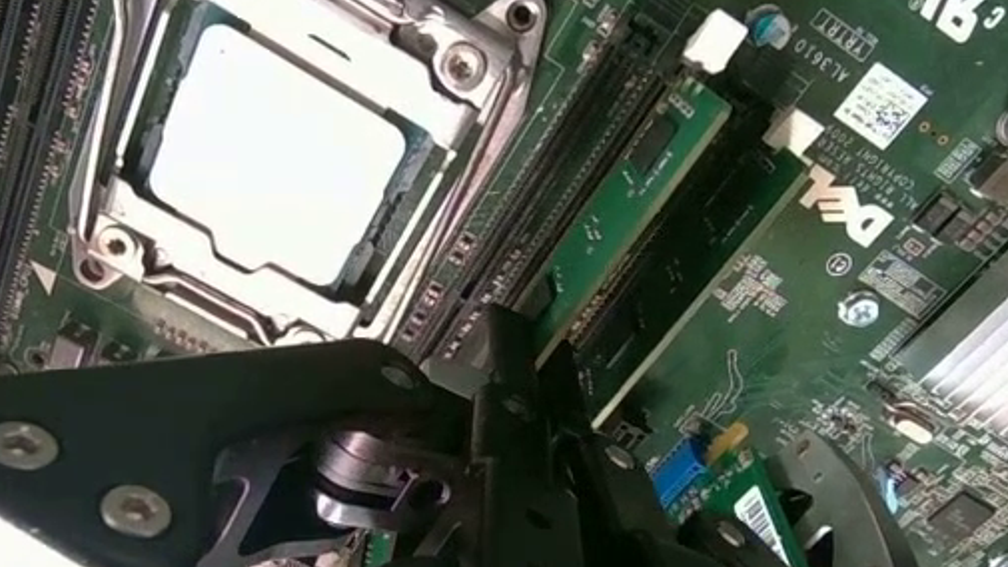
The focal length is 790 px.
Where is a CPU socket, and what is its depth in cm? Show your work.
Position in the image: (308, 120)
Endpoints: (105, 80), (479, 190)
Size in pixels = √((479 - 105)² + (190 - 80)²) = 390 px
Actual size ≈ 7.7 cm
Distance from the camera = focal length · actual size / size in pixels = 790 · 7.7 / 390 = 15.6 cm
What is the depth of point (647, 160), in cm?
14.7
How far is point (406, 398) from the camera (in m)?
0.117
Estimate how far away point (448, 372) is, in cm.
13.6
